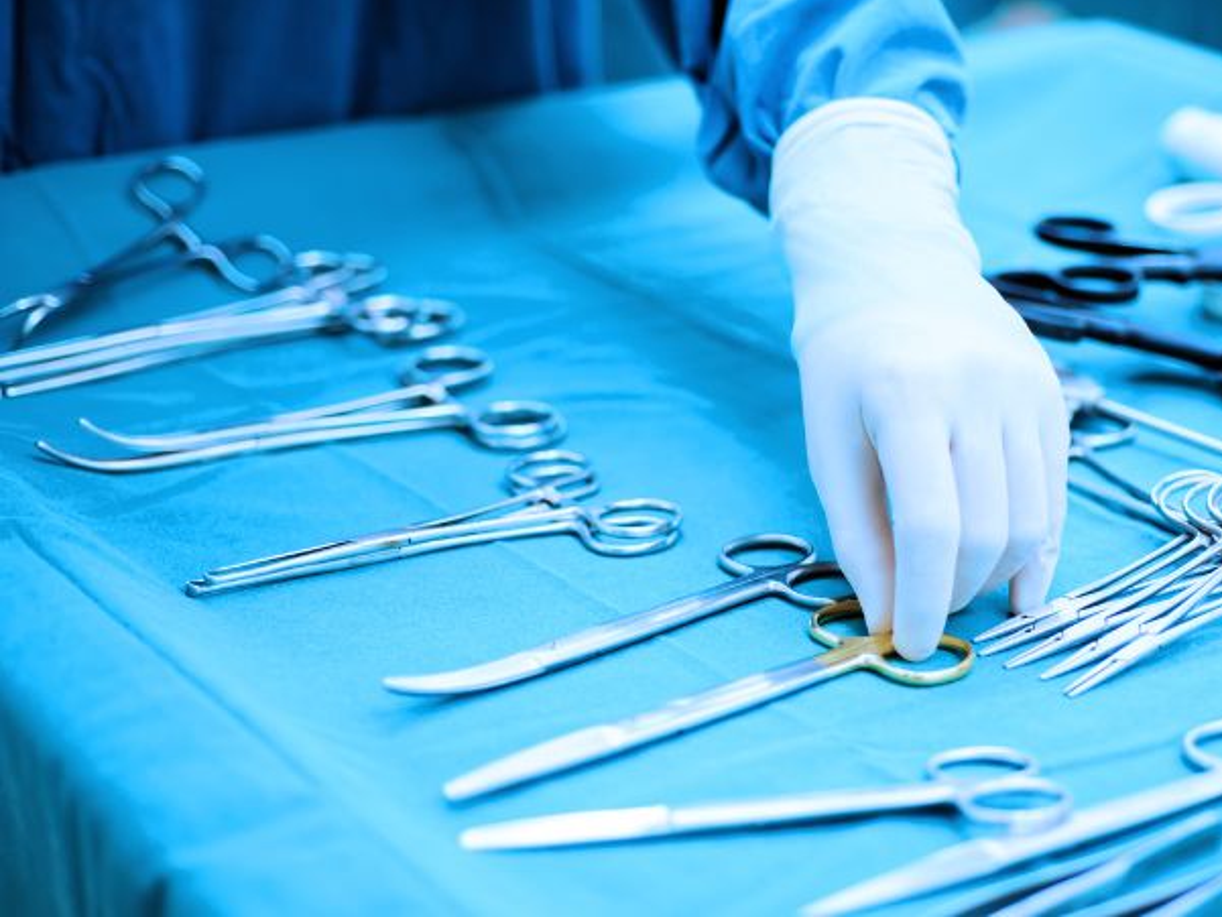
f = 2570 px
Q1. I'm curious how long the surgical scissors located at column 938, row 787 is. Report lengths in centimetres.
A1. 16.1

